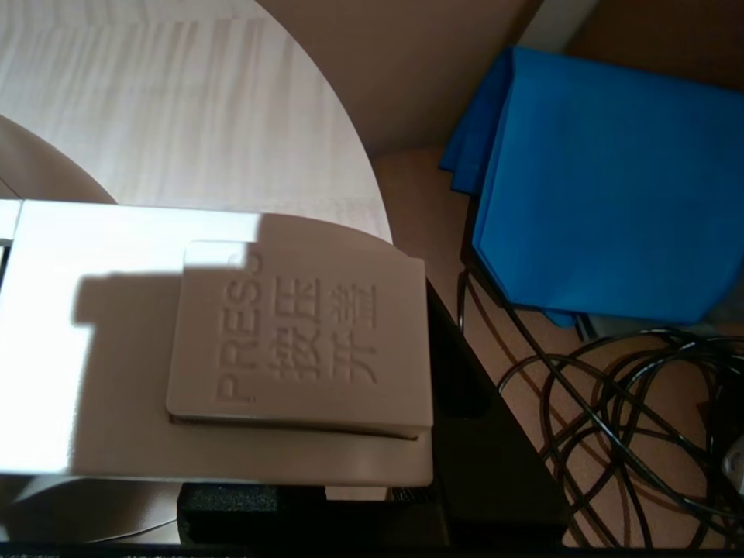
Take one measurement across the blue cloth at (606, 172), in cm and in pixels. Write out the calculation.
True span ≈ 23.9 cm
Edge pixels: (578, 311), (627, 69)
Span in the image = √((627 - 578)² + (311 - 69)²) = 247 px
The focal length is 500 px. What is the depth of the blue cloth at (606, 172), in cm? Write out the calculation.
Depth = focal length · true span / span in the image = 500 · 23.9 / 247 = 48.4 cm
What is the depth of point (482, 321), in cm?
54.9
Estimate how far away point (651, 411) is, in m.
0.51
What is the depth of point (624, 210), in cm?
48.3
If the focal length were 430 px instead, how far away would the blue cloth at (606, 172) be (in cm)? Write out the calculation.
Depth = focal length · true span / span in the image = 430 · 23.9 / 247 = 41.6 cm
